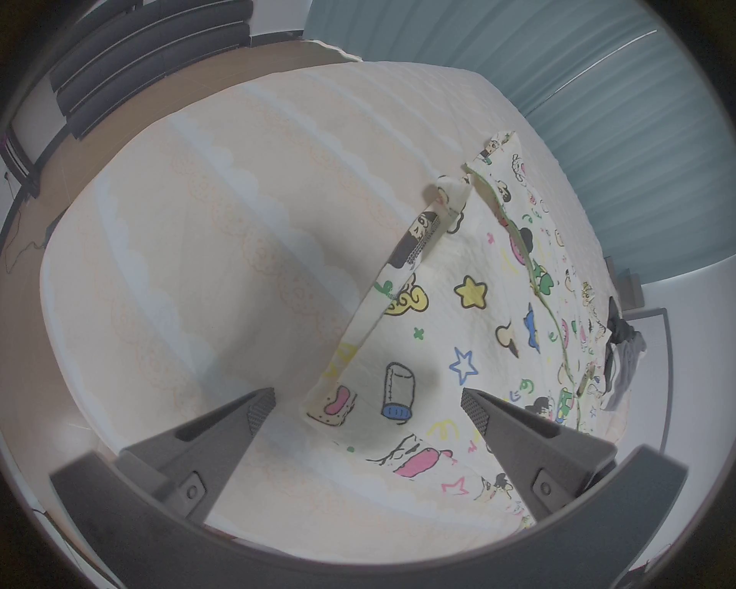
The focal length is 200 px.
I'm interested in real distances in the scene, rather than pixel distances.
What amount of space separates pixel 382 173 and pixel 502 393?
0.640 ft

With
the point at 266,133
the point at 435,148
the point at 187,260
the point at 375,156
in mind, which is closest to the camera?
the point at 187,260

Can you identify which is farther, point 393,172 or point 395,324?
point 393,172

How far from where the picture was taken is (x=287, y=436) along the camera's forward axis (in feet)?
0.270

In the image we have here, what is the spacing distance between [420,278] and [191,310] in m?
0.129

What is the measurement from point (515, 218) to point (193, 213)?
314mm

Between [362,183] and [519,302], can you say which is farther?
[519,302]

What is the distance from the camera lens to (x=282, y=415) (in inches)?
3.31

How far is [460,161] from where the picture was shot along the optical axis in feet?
0.638

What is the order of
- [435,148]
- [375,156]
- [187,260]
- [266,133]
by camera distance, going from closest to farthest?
[187,260] < [266,133] < [375,156] < [435,148]

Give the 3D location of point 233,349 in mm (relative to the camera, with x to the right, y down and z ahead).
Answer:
(-64, 26, 82)

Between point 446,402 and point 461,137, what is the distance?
1.049 feet

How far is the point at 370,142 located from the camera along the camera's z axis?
0.147 metres

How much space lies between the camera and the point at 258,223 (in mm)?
99

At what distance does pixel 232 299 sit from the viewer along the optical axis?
0.087m

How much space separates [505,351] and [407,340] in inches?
3.39

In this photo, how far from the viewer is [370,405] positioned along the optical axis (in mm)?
100

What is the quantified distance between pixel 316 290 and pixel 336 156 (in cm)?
10.4

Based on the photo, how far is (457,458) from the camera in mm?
113

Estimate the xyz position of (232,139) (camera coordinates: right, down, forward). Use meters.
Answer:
(-0.096, -0.110, 0.101)

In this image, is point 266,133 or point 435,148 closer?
point 266,133

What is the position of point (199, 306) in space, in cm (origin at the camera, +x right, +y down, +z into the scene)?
(-8.2, 0.6, 7.9)

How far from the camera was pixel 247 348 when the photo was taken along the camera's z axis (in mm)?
85
